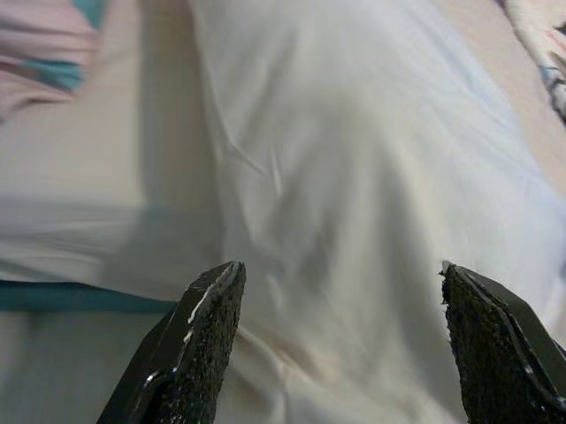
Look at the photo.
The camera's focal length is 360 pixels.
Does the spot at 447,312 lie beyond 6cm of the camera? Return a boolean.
true

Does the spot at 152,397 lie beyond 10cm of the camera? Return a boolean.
false

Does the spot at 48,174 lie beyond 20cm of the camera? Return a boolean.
true

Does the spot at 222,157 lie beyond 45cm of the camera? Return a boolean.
false

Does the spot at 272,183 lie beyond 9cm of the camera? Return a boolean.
true

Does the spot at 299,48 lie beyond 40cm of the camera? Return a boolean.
false

